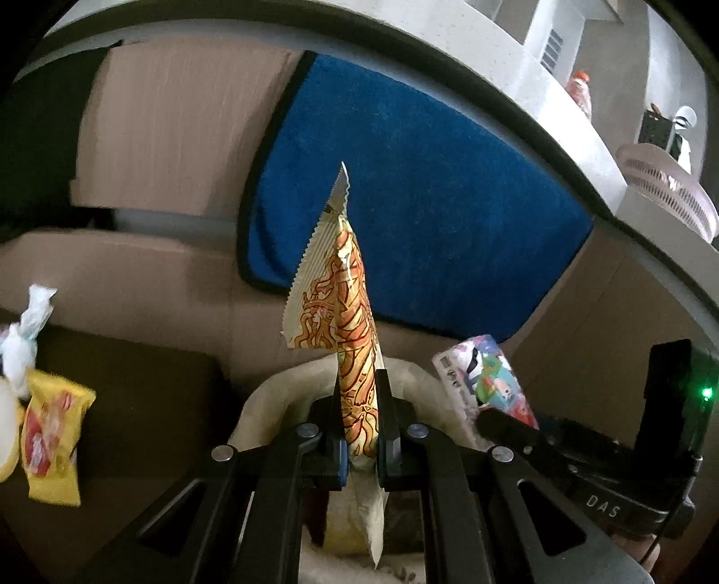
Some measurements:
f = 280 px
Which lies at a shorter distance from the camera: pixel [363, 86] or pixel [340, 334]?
Pixel [340, 334].
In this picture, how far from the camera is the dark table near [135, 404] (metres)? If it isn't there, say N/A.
0.163 m.
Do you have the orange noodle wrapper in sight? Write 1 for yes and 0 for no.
1
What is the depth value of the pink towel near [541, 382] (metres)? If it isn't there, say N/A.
N/A
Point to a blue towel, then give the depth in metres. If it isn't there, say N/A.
[405, 202], 0.189 m
